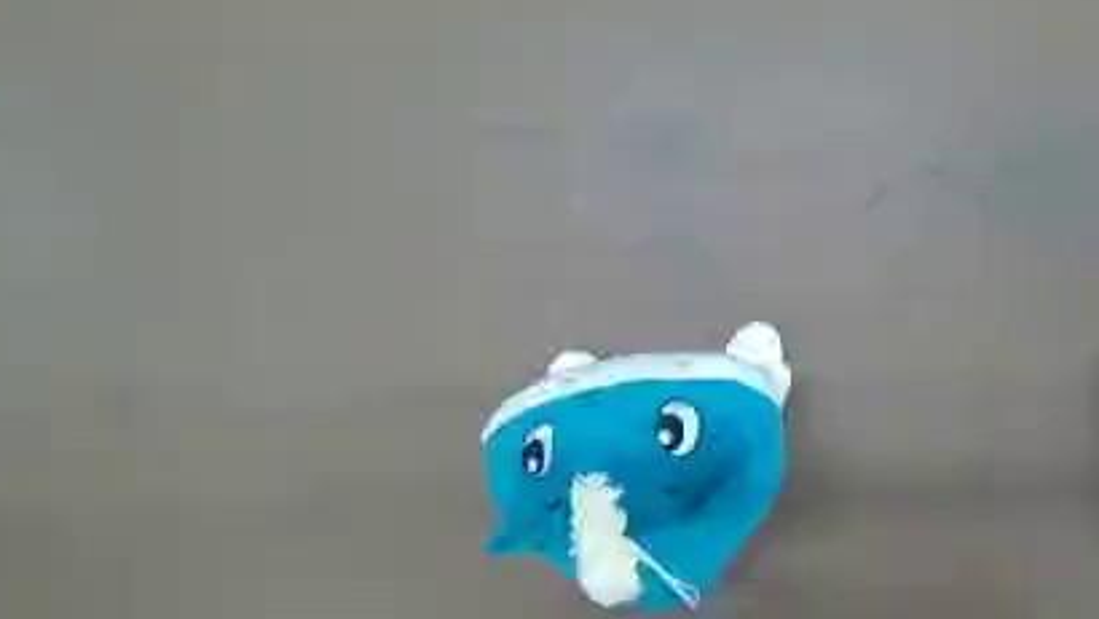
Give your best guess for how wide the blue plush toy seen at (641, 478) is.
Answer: 13.1 cm.
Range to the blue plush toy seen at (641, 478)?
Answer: 43.4 cm.
